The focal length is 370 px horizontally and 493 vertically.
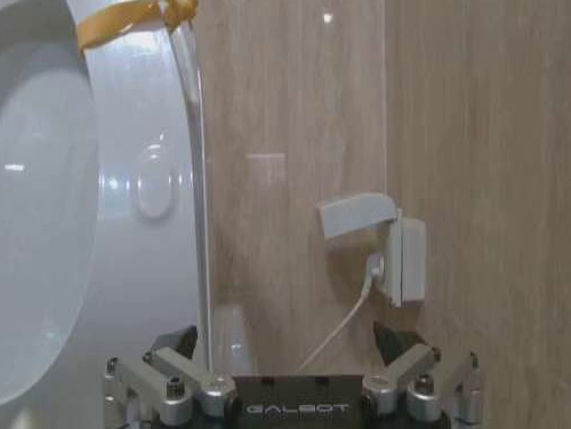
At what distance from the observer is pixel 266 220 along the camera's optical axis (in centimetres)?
65.0

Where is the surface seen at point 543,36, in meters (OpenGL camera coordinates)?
(0.239, 0.124, -0.350)

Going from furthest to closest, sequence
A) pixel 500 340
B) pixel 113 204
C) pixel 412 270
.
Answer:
pixel 412 270
pixel 500 340
pixel 113 204

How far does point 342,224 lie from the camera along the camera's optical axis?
55.0cm

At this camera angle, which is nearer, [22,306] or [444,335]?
[22,306]

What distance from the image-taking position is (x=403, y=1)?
0.632 meters

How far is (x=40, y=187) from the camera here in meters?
0.355

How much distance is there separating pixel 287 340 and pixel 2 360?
0.422 m

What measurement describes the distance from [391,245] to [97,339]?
42.4cm

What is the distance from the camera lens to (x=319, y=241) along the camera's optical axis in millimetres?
656

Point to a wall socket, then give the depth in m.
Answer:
(394, 249), 0.561 m

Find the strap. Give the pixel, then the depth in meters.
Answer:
(139, 5), 0.323 meters

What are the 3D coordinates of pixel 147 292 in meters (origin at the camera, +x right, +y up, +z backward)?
(-0.103, -0.044, -0.273)

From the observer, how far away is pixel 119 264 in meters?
0.276

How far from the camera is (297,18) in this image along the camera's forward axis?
0.661m

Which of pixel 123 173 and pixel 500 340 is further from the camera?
pixel 500 340

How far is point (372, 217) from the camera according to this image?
0.559 meters

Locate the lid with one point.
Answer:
[150,172]

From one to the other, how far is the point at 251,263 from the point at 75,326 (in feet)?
1.285

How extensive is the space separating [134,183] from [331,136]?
0.424 meters
